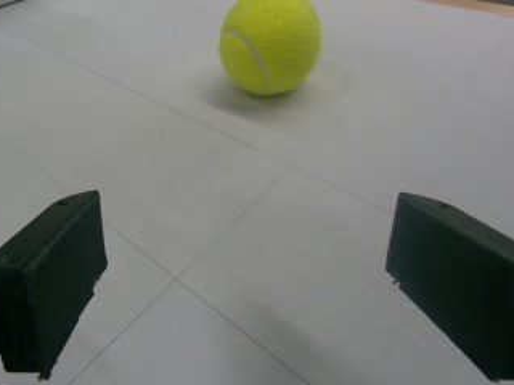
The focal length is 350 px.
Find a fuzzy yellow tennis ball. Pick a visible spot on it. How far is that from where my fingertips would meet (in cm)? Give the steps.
Where the fingertips would meet: pixel (240, 212), depth ≈ 11.2 cm
Fuzzy yellow tennis ball: pixel (269, 47), depth ≈ 20.5 cm
Ahead = object depth − fingertip depth = 20.5 − 11.2 = 9.3 cm
Right of the fingertips ≈ 2.4 cm
Down from the fingertips ≈ -9.2 cm
Straight-line distance = √(ahead² + right² + down²) = √(9.3² + 2.4² + (-9.2)²) = 13.3 cm
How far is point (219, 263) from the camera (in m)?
0.156
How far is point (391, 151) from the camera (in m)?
0.203
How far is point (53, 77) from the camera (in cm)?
28.3
